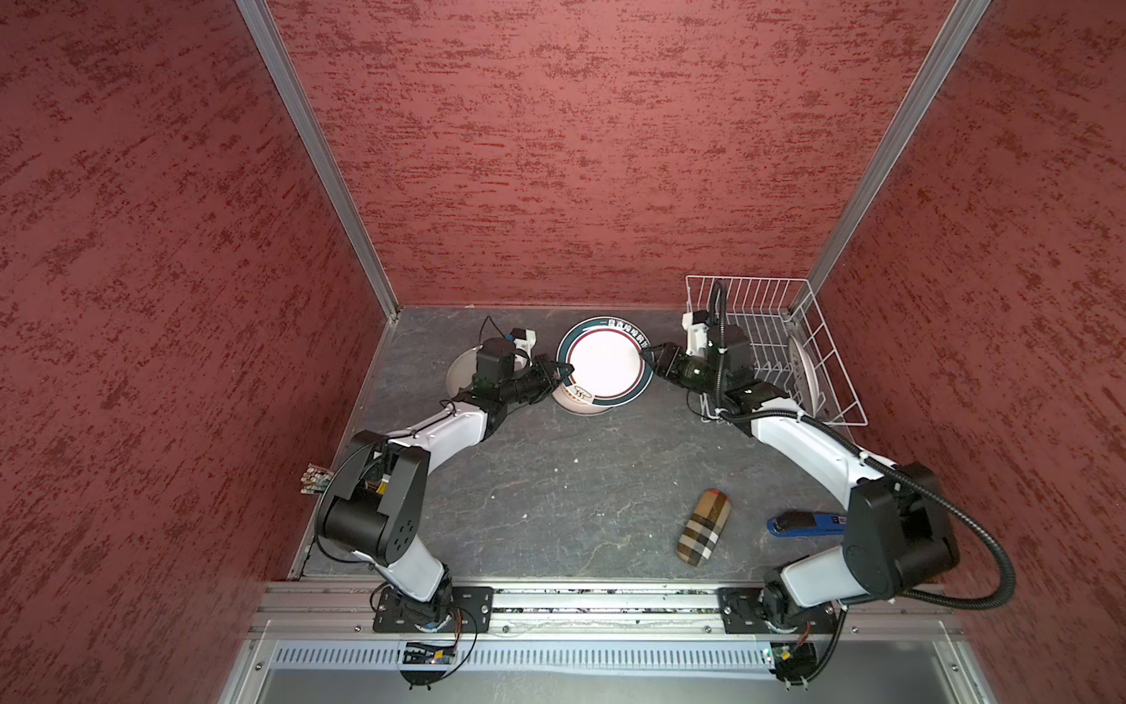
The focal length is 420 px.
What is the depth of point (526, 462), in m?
0.943
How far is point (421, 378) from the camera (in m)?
1.087
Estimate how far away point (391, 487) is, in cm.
46.9
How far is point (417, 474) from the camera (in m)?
0.474
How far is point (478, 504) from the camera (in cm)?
87.9
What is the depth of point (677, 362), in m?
0.770
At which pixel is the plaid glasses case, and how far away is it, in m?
(703, 527), 0.818 m
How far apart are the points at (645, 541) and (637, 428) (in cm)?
25.4
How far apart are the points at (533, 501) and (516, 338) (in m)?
0.340
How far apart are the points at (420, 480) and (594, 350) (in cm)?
50.7
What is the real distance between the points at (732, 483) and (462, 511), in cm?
57.3
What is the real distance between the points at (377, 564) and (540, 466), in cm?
46.9
